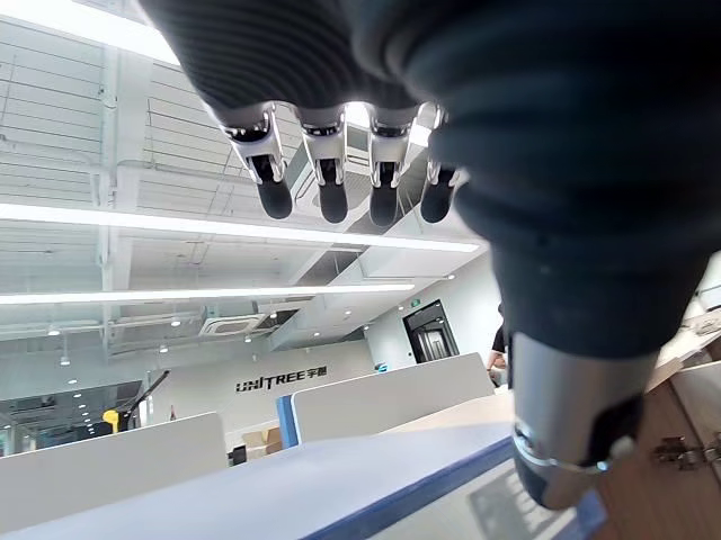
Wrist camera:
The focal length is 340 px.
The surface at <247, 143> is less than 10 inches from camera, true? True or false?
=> True
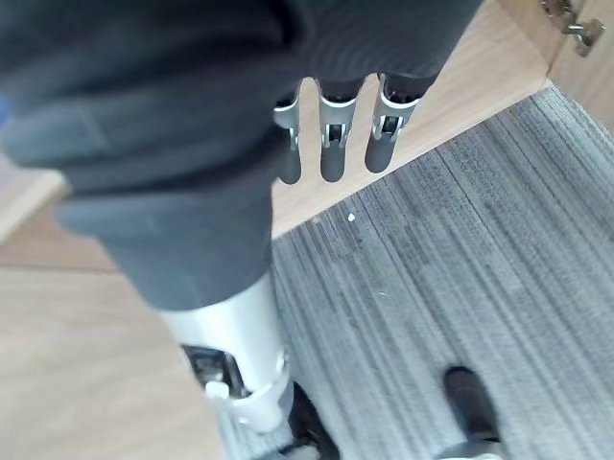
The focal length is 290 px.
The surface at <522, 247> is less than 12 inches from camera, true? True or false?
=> False
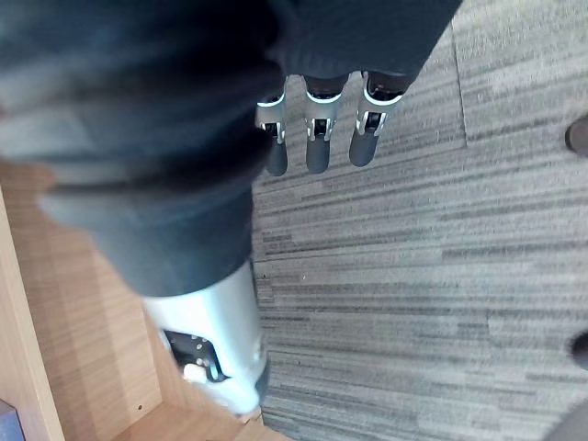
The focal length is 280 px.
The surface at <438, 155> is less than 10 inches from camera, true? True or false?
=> False
